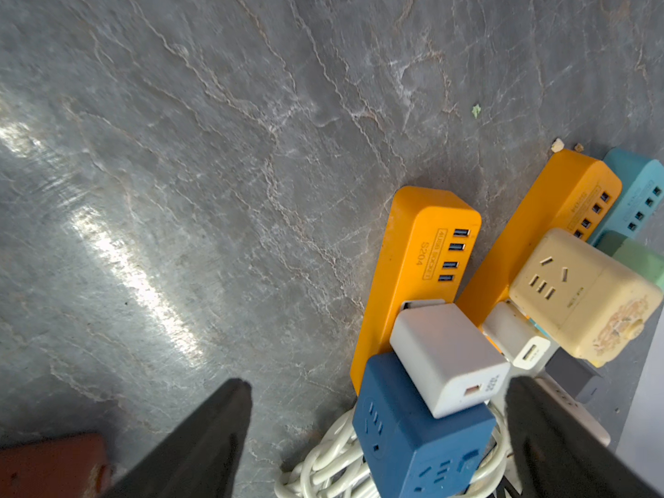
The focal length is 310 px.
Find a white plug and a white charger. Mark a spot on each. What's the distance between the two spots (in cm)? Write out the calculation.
White plug: at (509, 330), depth ~ 21.7 cm
White charger: at (457, 367), depth ~ 16.2 cm
Difference in the image plane ~ 5.2 cm
Depth difference = 21.7 - 16.2 = 5.5 cm
Total distance = sqrt(difference in the image plane**2 + depth difference**2) = sqrt(5.2**2 + 5.5**2) = 7.6 cm
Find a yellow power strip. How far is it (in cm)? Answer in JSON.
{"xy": [432, 228], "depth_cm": 18.2}
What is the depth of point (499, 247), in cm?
24.9
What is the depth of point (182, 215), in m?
0.16
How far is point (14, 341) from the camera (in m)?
0.16
